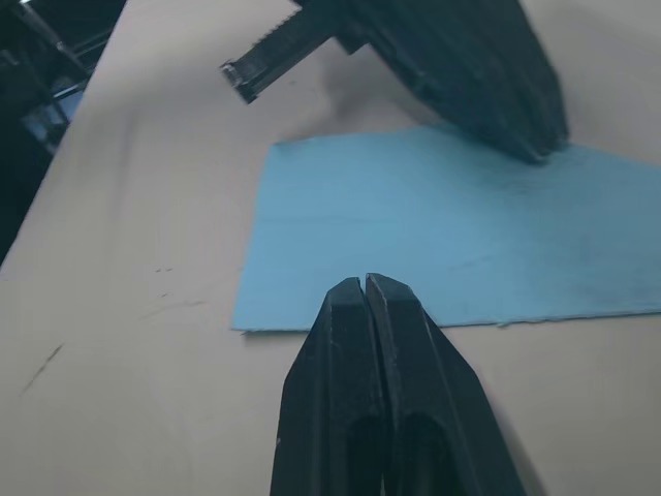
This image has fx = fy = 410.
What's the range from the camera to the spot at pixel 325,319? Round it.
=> 0.07m
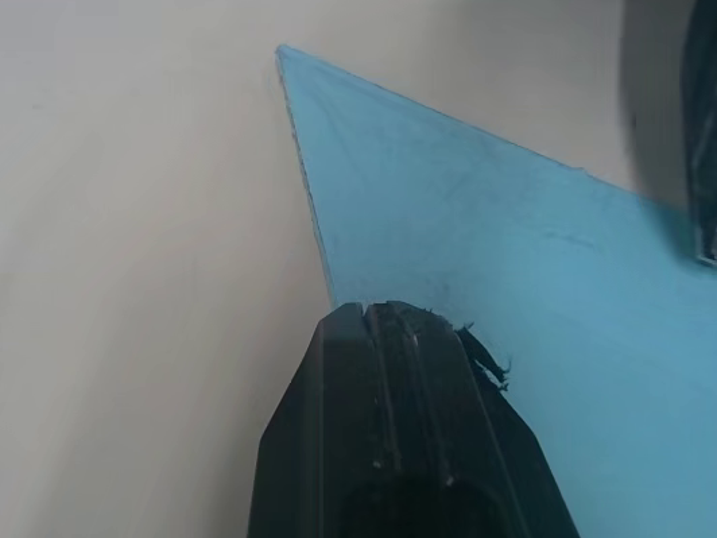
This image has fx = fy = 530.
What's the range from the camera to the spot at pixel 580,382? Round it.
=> 0.09m
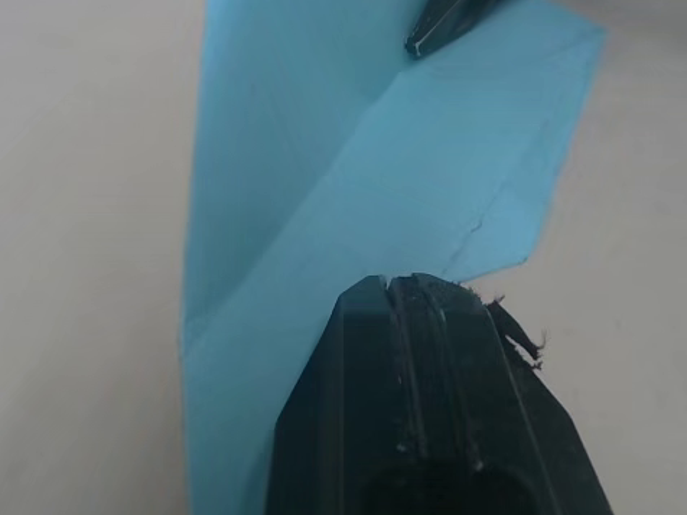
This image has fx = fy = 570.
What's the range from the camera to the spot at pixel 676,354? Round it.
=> 0.11m
